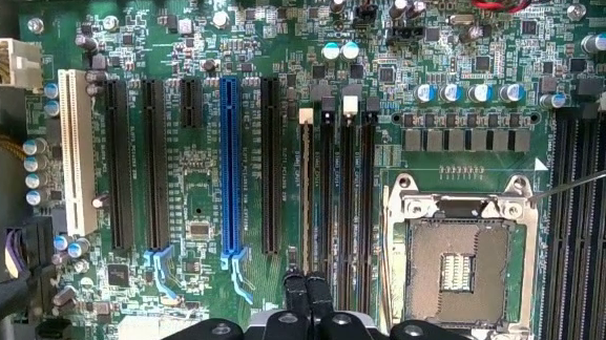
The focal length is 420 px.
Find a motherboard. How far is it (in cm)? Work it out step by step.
Pixel: (226, 143)
Edges: (25, 165), (589, 144)
Size in the image = √((589 - 25)² + (165 - 144)²) = 564 px
Real size ≈ 28.4 cm
Depth = focal length · real size / size in the image = 420 · 28.4 / 564 = 21.1 cm
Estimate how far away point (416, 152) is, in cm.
20.8
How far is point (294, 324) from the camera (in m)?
0.106
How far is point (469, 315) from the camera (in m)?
0.213
